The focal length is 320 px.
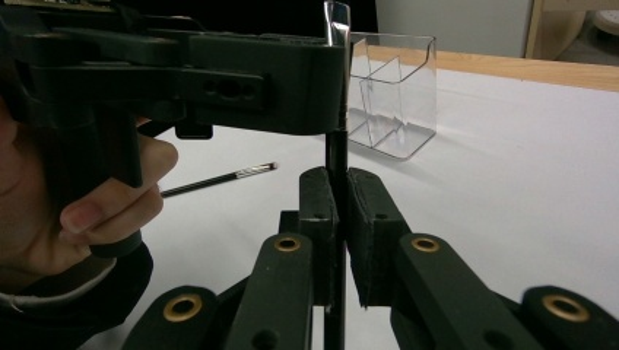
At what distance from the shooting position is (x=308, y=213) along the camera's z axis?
0.241ft

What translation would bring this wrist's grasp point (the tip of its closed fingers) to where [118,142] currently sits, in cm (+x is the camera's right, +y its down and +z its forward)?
(-7.8, -1.8, 0.2)

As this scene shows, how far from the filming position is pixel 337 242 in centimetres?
8.9

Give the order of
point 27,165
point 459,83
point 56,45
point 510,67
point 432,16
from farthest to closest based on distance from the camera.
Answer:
point 432,16
point 510,67
point 459,83
point 27,165
point 56,45

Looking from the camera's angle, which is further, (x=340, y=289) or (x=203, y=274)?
(x=203, y=274)

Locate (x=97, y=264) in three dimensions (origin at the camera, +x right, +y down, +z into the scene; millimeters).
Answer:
(-122, 52, 182)

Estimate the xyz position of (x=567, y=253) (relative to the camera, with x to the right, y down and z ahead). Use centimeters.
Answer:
(17.0, 5.2, 20.8)

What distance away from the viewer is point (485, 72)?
441 mm

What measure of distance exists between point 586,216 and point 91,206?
1.004 feet

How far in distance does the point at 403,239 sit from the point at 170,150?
0.133m

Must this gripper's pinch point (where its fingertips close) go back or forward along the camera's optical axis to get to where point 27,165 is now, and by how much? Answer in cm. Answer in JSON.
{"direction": "forward", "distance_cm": 2.5}

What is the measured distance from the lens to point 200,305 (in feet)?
0.177

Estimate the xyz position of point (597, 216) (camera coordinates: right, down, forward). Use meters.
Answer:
(0.202, 0.030, 0.221)

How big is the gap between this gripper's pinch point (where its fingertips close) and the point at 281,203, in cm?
20.9

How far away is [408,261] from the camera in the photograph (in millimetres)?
63

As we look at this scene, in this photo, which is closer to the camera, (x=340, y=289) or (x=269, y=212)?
(x=340, y=289)

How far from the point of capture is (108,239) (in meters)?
0.157

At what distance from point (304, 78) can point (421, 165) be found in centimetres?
25.0

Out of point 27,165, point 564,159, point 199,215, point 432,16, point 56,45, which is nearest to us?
point 56,45

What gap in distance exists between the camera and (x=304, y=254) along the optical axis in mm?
64

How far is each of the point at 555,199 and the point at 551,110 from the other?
4.98 inches

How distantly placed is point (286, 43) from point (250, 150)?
13.23 inches

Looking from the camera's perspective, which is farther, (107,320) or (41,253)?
(107,320)

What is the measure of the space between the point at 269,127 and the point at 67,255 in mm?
149

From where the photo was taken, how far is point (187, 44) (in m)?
0.088

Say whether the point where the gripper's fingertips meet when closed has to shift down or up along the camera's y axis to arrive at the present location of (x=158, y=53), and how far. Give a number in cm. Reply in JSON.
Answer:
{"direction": "up", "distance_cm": 3.9}

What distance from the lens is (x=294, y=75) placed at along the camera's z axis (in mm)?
83
